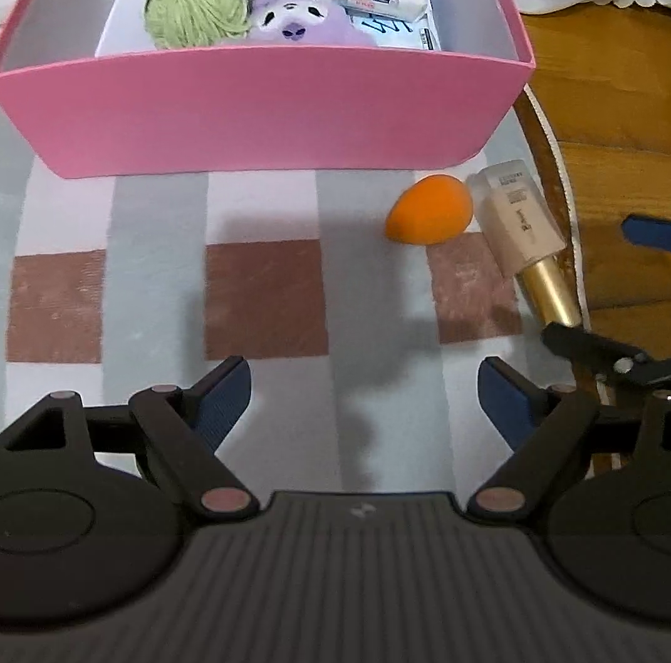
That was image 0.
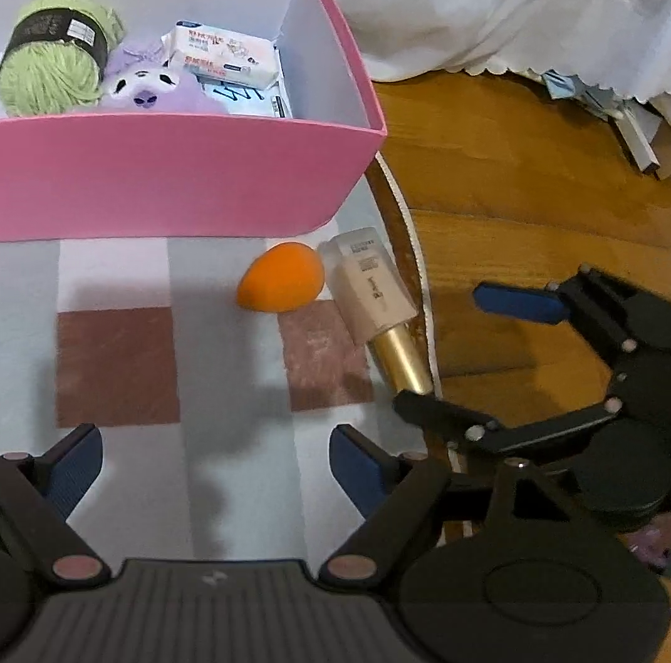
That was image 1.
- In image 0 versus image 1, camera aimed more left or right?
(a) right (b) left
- b
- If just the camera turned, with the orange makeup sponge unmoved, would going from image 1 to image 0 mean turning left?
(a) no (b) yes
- b
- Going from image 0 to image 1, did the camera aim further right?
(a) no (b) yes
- b
